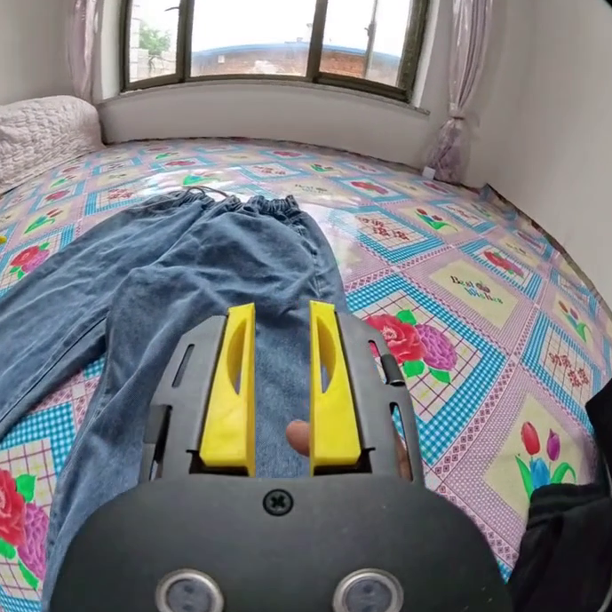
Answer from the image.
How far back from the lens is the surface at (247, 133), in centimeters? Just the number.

125.7

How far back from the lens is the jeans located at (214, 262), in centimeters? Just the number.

34.7

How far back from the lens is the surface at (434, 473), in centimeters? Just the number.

19.2

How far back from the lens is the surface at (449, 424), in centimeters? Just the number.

23.2

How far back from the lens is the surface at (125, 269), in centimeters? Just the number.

32.1

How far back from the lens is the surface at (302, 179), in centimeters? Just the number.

75.3

